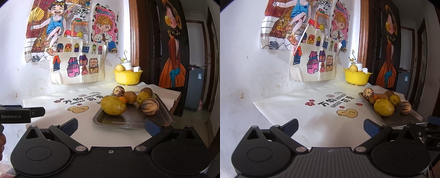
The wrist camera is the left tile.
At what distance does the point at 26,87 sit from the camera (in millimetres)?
368

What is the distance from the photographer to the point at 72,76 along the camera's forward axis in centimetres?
53.4

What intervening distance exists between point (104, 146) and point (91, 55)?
0.55 metres

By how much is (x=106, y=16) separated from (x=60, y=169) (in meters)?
0.82

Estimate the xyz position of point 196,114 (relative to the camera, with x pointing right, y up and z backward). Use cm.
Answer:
(161.6, -37.0, -143.3)

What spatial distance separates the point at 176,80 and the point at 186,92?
1.274 ft

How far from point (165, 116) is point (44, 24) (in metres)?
0.63

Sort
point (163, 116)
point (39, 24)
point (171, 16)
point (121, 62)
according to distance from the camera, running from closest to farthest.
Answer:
point (163, 116) < point (39, 24) < point (121, 62) < point (171, 16)

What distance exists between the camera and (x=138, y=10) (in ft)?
2.04

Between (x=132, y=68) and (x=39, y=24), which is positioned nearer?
(x=39, y=24)

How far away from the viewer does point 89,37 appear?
1.824ft

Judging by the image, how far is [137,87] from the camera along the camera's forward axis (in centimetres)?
61.4

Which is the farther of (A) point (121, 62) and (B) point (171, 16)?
(B) point (171, 16)

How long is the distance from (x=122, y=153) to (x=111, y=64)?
73.2cm

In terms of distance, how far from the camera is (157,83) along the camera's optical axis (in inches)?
37.67

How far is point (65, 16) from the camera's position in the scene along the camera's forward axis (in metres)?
0.40

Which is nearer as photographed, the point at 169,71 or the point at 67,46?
the point at 67,46

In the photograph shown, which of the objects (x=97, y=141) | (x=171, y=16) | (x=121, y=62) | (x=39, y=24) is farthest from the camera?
(x=171, y=16)

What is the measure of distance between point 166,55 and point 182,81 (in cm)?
49.1

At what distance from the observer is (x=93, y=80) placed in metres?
0.64

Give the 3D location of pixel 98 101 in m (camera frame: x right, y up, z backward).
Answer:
(-0.045, -0.028, -0.390)

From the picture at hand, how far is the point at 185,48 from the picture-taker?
1027 mm

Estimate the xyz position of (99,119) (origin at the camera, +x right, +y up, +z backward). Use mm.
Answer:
(-27, -62, -247)
